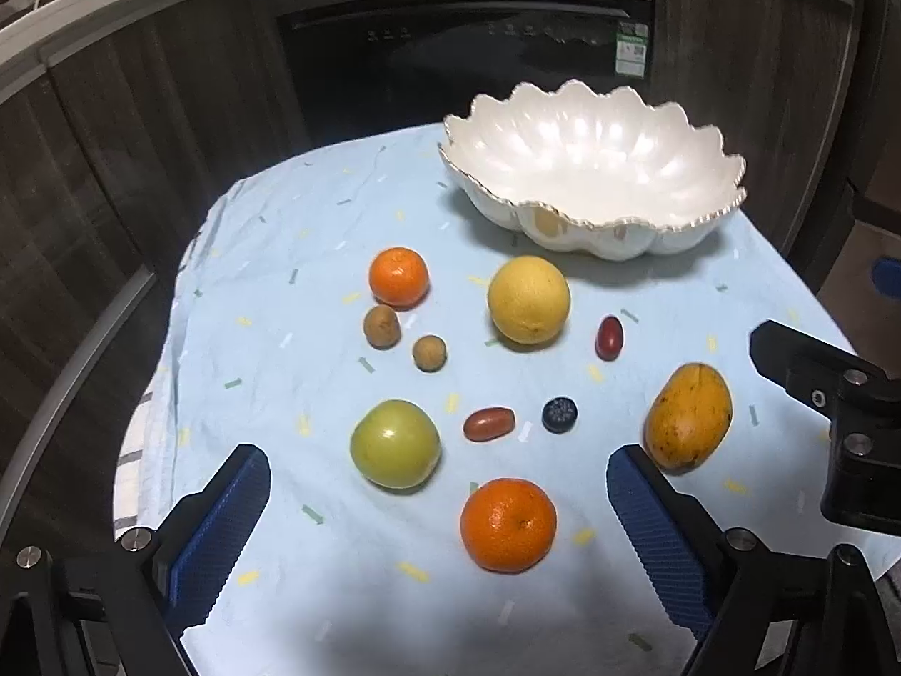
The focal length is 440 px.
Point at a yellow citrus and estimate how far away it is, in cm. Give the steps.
Location: (528, 300)
Edge pixels: (529, 255), (529, 348)
Span in the image = 348 - 255 = 93 px
Physical span: about 6.0 cm
Depth = focal length * physical span / span in the image = 440 * 6.0 / 93 = 28.4 cm
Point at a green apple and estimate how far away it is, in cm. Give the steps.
Location: (395, 445)
Edge pixels: (362, 418), (431, 474)
Span in the image = sqrt((431 - 362)^2 + (474 - 418)^2) = 89 px
Physical span: about 4.7 cm
Depth = focal length * physical span / span in the image = 440 * 4.7 / 89 = 23.2 cm
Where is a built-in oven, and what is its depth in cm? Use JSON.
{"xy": [464, 48], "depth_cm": 55.5}
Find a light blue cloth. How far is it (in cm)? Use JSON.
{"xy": [300, 240], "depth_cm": 39.6}
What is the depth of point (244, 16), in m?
0.55
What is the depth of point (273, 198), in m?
0.45
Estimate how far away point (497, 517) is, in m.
0.18
